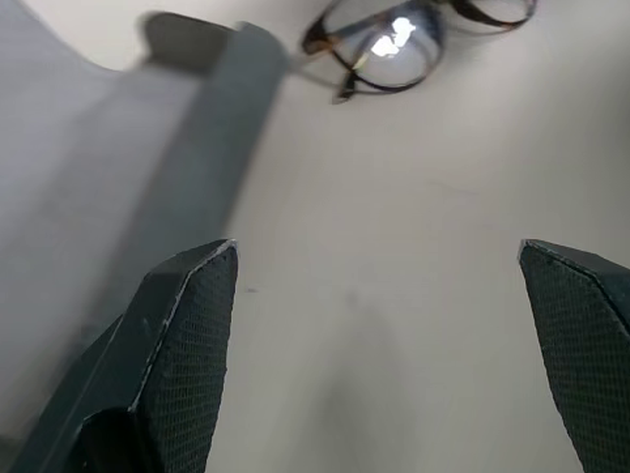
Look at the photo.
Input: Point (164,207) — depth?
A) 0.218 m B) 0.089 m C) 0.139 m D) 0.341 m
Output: C)
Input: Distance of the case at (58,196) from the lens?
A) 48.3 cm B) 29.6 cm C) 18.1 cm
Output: C)
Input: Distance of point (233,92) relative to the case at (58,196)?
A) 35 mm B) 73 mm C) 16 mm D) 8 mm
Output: B)
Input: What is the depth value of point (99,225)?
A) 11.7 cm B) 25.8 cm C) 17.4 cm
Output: C)
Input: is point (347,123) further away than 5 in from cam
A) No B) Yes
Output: B)
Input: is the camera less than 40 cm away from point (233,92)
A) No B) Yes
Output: B)
